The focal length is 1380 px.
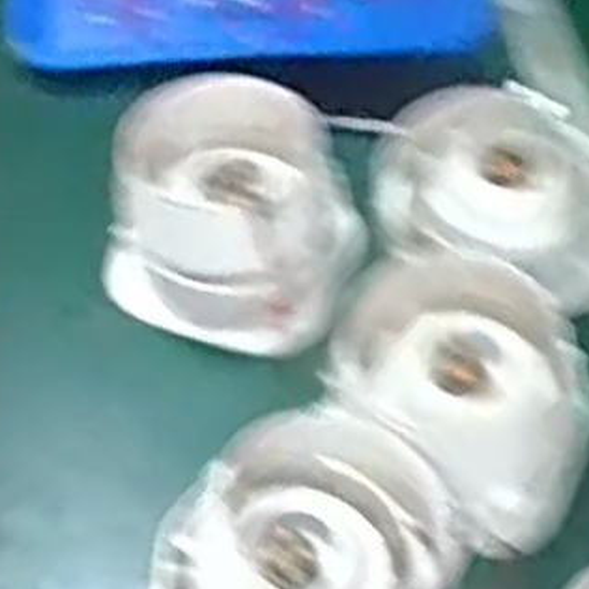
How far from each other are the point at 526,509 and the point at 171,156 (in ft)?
0.956

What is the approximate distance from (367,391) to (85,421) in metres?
0.179

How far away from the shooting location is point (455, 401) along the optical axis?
740mm

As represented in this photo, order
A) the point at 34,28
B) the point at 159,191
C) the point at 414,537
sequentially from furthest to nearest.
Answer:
1. the point at 34,28
2. the point at 159,191
3. the point at 414,537

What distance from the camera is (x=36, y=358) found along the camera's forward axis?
84.6 cm

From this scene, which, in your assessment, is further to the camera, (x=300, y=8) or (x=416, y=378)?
(x=300, y=8)

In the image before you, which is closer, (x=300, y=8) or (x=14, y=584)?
(x=14, y=584)

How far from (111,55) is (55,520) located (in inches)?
14.08

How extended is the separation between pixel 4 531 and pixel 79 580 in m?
0.053

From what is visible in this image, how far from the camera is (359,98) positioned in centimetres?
97.7

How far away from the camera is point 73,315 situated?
865 millimetres

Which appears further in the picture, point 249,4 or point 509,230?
point 249,4

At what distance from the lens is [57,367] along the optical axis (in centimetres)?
84.0

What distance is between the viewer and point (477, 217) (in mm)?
837

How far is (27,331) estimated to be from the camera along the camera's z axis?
2.823 feet

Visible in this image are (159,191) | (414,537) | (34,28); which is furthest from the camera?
(34,28)

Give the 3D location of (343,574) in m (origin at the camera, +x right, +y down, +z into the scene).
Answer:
(0.023, 0.136, 0.677)

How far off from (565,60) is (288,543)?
1.502 feet

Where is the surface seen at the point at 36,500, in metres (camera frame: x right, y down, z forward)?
(-0.145, 0.115, 0.778)

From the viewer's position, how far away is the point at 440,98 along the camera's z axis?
84.7 cm

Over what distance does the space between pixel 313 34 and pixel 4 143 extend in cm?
23.3

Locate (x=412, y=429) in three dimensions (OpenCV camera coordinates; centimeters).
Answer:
(6.2, 7.0, 72.9)

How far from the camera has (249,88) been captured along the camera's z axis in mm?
841
